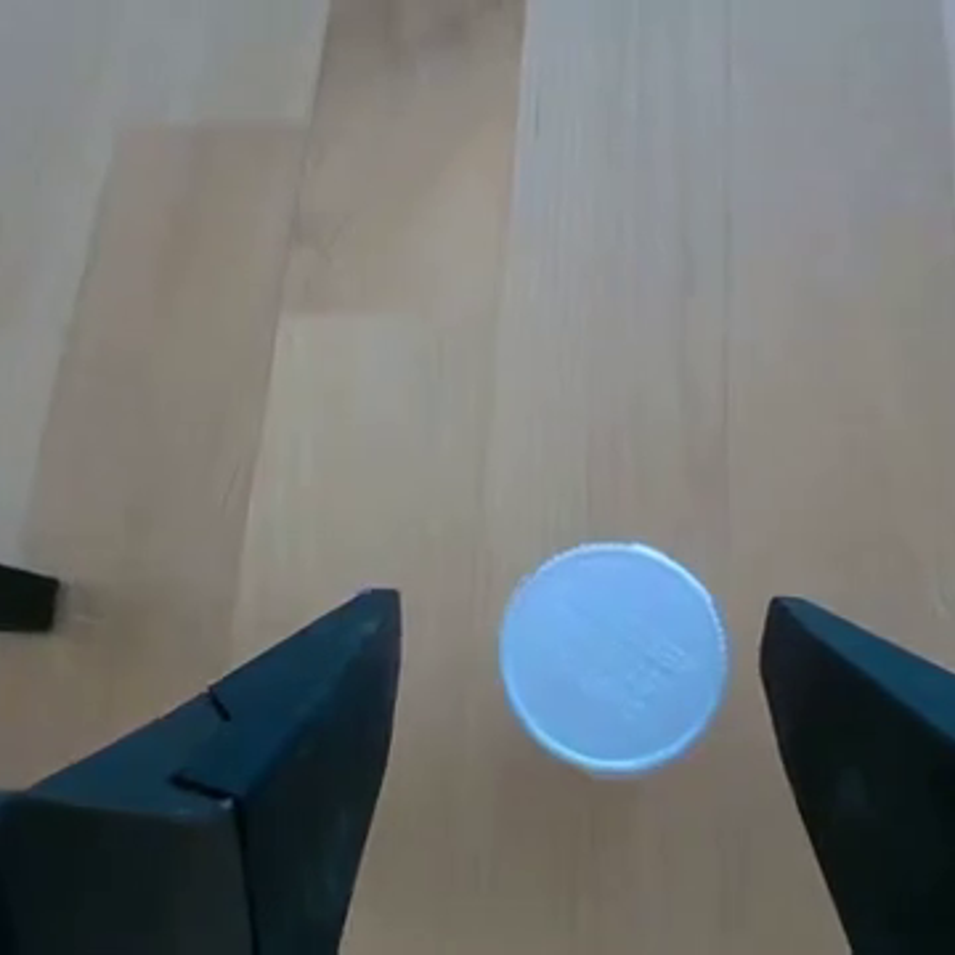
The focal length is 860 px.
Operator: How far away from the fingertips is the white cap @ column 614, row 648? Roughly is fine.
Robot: The white cap @ column 614, row 648 is 1 centimetre away.
